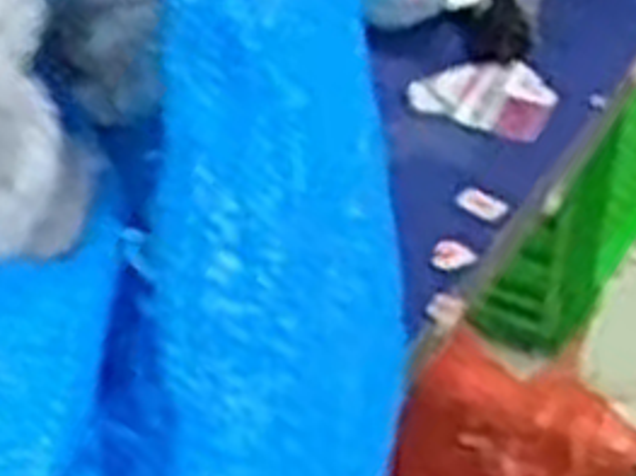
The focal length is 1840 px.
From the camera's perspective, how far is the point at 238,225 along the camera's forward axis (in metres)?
0.408

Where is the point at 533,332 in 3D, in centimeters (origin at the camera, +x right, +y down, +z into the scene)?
(14.6, 6.4, 126.5)

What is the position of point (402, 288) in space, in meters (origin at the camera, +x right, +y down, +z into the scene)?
(0.023, 0.014, 0.499)

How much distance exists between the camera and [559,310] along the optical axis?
1.265 m

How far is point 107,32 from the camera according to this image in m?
0.517

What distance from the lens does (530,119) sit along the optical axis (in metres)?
0.586

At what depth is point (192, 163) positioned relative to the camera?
0.411 m

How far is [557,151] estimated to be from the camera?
58.3cm

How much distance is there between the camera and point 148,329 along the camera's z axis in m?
0.394

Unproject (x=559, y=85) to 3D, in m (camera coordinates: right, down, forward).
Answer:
(0.077, -0.049, 0.594)

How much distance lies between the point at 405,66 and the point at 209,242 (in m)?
0.215

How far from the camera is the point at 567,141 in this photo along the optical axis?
1.919ft

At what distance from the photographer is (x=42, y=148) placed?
0.416 m
